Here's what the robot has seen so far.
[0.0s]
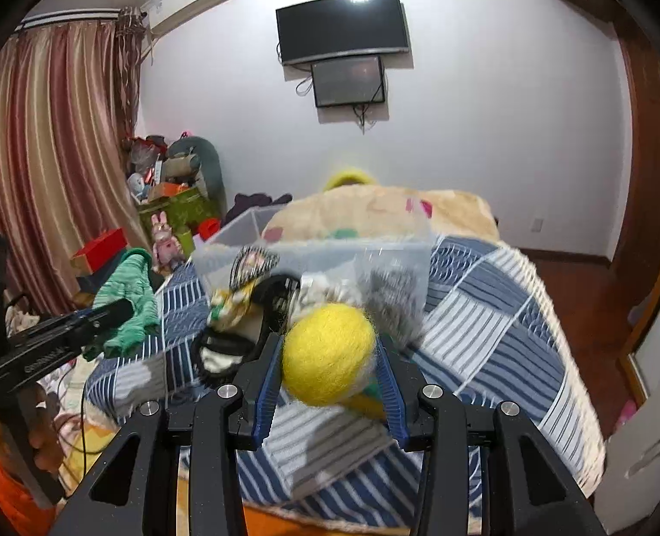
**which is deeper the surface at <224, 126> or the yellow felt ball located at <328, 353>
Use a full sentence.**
In this photo, of the surface at <224, 126> and the yellow felt ball located at <328, 353>, the more distant one is the surface at <224, 126>.

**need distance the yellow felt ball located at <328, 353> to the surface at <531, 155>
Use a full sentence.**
The vector from the yellow felt ball located at <328, 353> to the surface at <531, 155> has a length of 177.3 cm.

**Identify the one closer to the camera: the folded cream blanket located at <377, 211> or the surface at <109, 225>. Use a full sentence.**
Between the folded cream blanket located at <377, 211> and the surface at <109, 225>, the one more in the foreground is the folded cream blanket located at <377, 211>.

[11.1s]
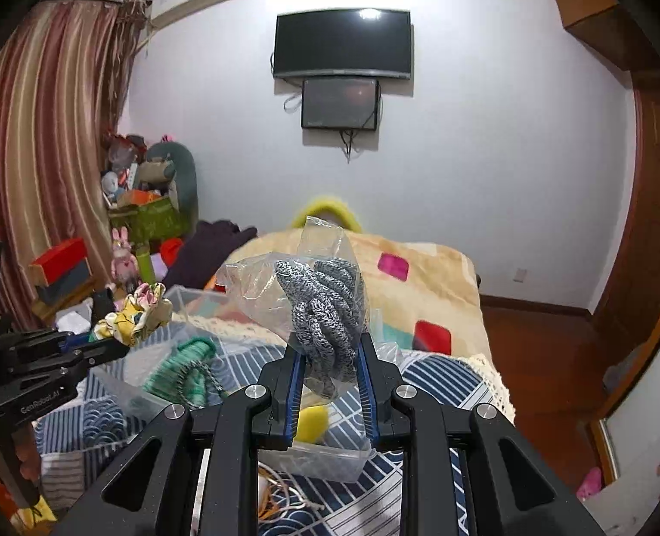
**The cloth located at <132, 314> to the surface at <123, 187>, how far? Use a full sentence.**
In the real scene, the cloth located at <132, 314> and the surface at <123, 187> are separated by 177.0 cm, point to point.

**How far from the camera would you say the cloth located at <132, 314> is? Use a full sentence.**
The z-distance from the camera to the cloth located at <132, 314> is 15.5 cm.

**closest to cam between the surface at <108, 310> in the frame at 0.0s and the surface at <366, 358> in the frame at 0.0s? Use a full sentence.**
Out of the surface at <108, 310> in the frame at 0.0s and the surface at <366, 358> in the frame at 0.0s, closest to the camera is the surface at <366, 358> in the frame at 0.0s.

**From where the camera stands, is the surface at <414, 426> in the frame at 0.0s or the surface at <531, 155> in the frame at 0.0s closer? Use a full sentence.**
Checking the surface at <414, 426> in the frame at 0.0s against the surface at <531, 155> in the frame at 0.0s, the one with less depth is the surface at <414, 426> in the frame at 0.0s.

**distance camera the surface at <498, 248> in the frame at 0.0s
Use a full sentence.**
The surface at <498, 248> in the frame at 0.0s appears at a camera distance of 30.4 cm.

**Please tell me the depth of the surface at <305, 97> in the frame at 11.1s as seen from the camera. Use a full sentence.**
Looking through the camera, the surface at <305, 97> in the frame at 11.1s is about 116.7 cm away.

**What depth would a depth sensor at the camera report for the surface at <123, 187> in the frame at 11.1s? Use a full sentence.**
The range from the camera to the surface at <123, 187> in the frame at 11.1s is 130.8 cm.

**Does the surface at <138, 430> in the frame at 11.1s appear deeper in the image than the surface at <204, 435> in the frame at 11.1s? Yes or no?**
yes

